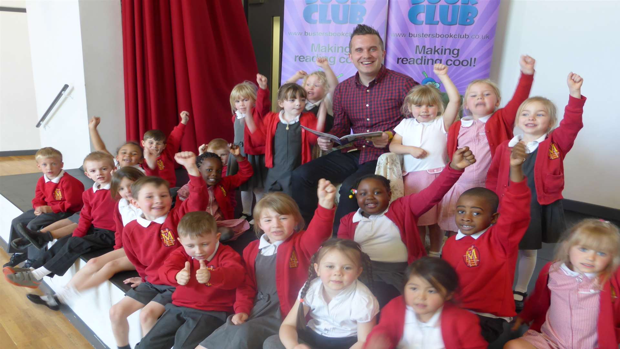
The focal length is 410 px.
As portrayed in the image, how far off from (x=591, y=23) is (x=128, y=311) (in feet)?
12.4

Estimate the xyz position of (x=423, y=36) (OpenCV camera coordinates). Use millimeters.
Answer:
(1001, -1217, 3607)

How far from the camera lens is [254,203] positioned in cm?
310

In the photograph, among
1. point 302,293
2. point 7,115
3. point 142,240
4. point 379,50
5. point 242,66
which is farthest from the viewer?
point 7,115

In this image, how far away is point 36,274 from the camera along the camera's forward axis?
2.23 meters

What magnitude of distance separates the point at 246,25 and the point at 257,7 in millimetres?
567

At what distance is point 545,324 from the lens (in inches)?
56.1

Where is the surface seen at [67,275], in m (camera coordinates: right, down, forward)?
(-1.38, 0.58, 2.34)

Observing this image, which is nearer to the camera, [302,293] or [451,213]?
[302,293]

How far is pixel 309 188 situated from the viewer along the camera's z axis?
2.42 meters

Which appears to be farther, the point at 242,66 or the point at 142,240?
the point at 242,66

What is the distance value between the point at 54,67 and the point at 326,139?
347 cm

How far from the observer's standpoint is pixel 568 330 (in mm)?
1345

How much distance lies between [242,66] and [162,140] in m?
1.99

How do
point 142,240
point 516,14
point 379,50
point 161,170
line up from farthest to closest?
point 516,14 → point 161,170 → point 379,50 → point 142,240

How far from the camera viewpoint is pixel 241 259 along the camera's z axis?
1705 millimetres

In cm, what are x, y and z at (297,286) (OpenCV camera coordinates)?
(-5, 44, 161)

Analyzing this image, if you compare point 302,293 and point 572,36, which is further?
point 572,36

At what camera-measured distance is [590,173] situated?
337 centimetres

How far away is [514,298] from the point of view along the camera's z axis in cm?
180

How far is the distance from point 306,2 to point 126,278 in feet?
9.57

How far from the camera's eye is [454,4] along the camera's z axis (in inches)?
136

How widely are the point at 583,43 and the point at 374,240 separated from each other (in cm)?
275
